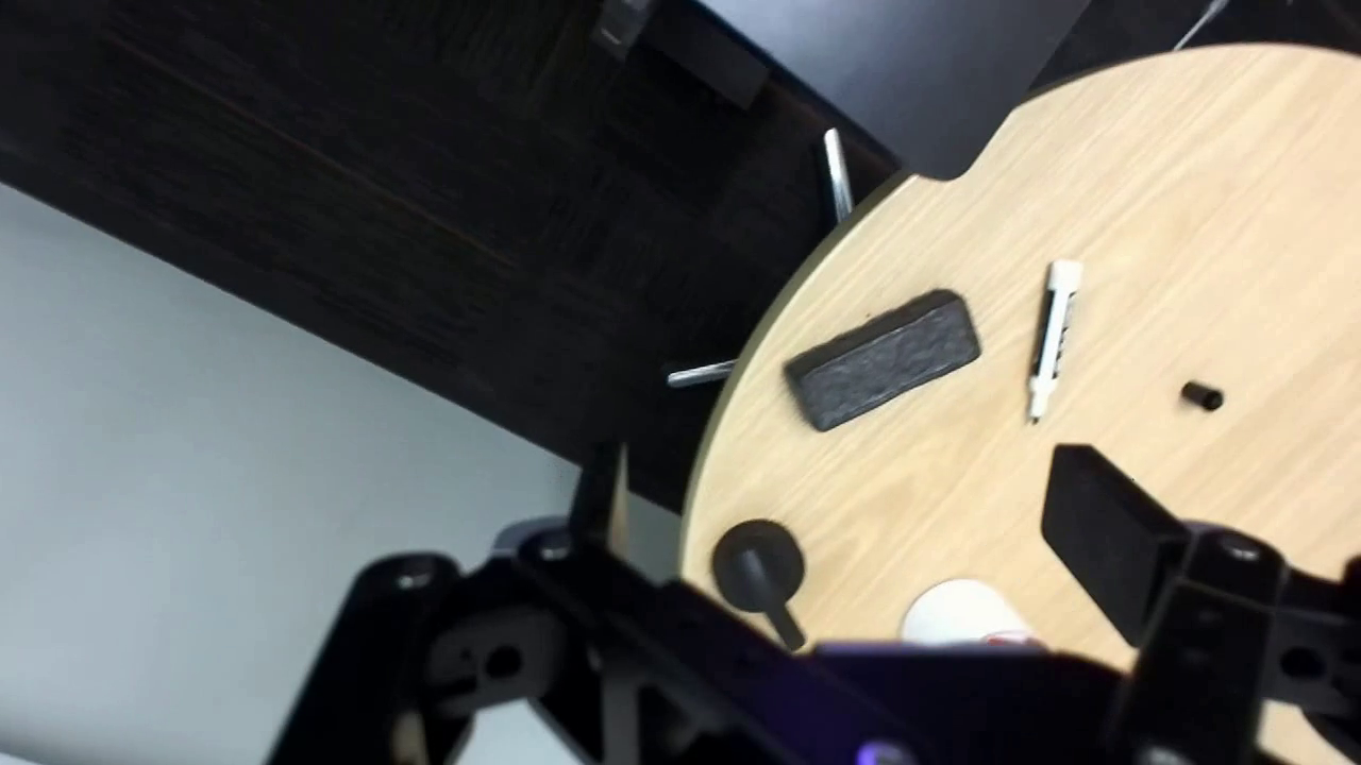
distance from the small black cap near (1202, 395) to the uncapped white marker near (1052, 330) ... 13.9 centimetres.
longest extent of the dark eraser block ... 12.7 centimetres.
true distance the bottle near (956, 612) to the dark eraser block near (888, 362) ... 21.4 centimetres.
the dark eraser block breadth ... 5.2 centimetres.
